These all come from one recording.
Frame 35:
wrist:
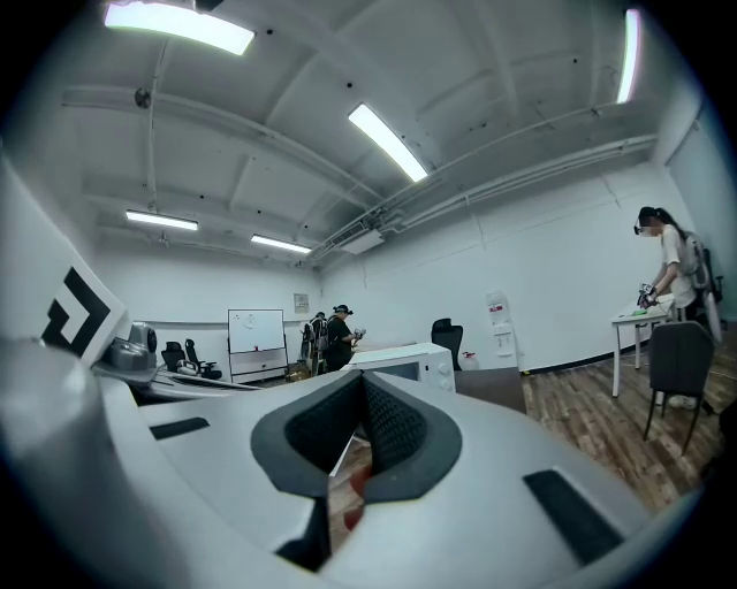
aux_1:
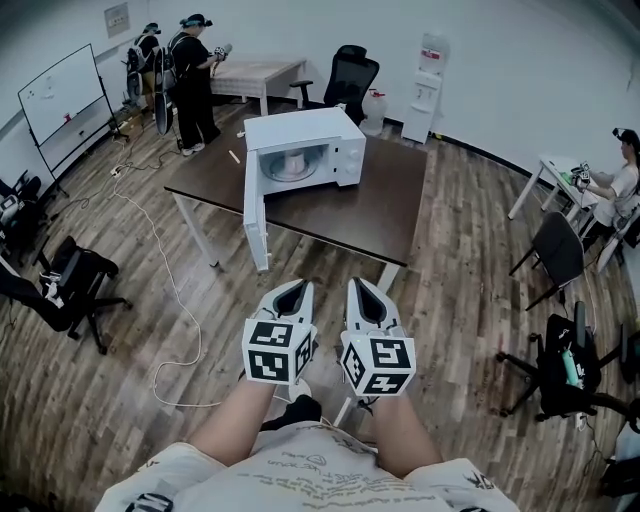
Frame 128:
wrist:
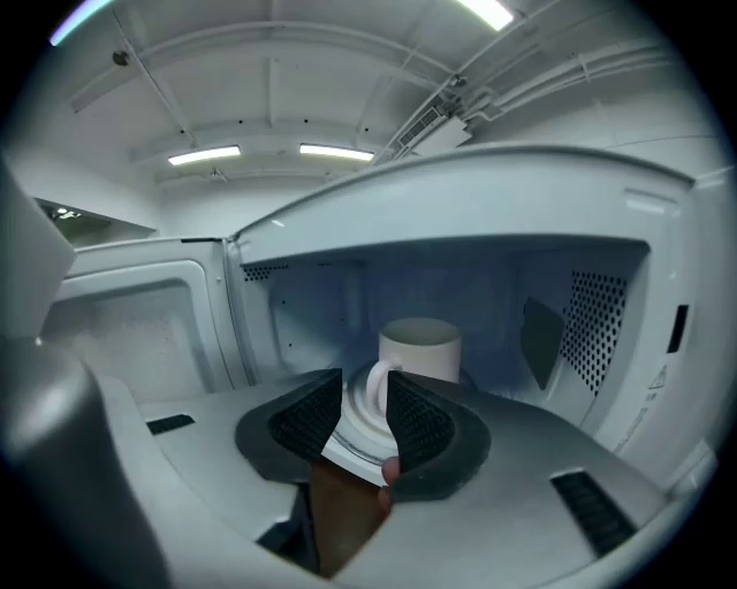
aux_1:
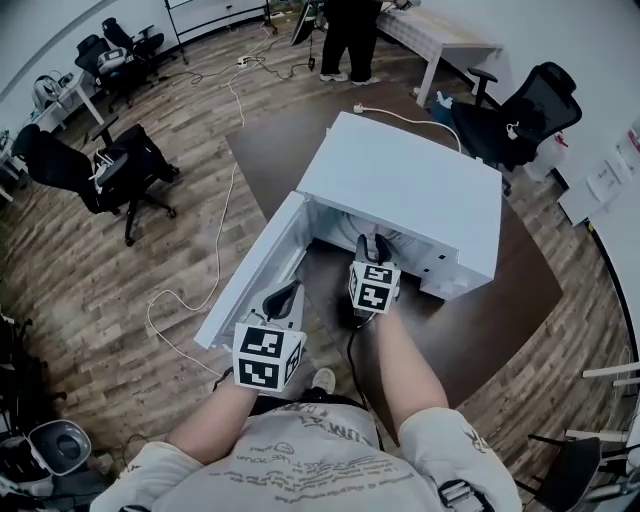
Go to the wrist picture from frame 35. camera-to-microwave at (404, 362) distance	71 cm
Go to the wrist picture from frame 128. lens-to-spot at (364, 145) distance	257 cm
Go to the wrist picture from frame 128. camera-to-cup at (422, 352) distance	14 cm
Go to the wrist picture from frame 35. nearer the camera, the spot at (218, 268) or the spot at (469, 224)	the spot at (469, 224)
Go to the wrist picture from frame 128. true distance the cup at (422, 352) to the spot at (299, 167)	412 cm
